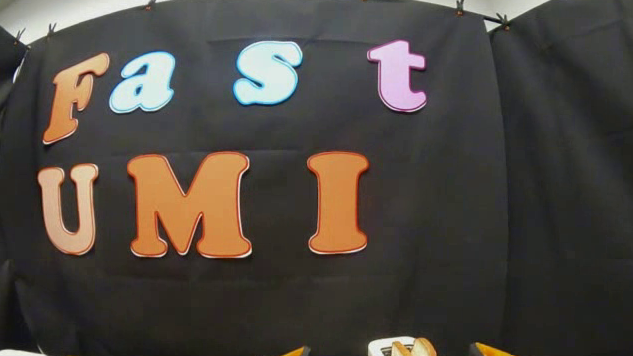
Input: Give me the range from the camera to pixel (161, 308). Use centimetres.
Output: 79.9 centimeters.
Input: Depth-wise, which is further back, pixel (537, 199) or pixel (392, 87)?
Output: Pixel (392, 87).
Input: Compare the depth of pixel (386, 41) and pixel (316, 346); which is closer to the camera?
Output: Pixel (316, 346).
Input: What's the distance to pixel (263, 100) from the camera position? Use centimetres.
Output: 87.0 centimeters.
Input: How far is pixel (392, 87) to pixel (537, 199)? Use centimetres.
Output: 55.5 centimeters.
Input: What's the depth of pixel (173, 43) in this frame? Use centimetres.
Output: 88.6 centimeters.
